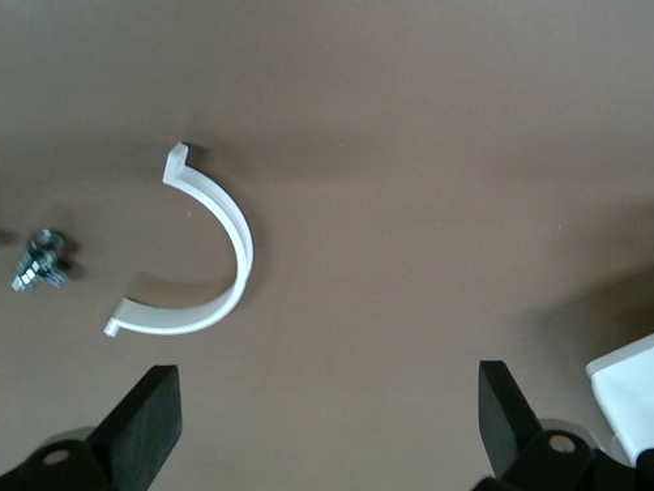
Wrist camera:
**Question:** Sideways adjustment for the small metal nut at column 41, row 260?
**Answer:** Should be 10.4 inches left.

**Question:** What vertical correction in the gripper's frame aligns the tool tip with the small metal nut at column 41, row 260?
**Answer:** Move 1.0 inches down.

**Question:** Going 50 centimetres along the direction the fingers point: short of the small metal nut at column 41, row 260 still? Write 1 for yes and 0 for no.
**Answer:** 0

